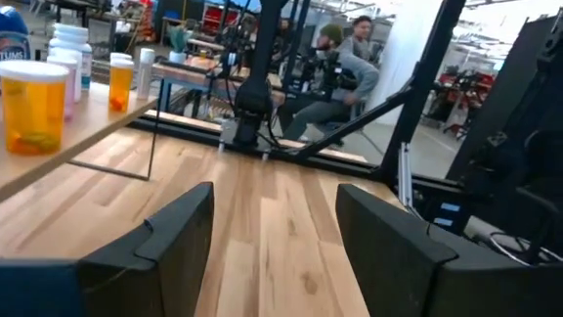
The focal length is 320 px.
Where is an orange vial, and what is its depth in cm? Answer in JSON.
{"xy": [31, 78], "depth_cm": 22.2}
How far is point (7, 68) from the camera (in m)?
0.218
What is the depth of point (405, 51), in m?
4.129
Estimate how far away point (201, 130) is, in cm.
81.8
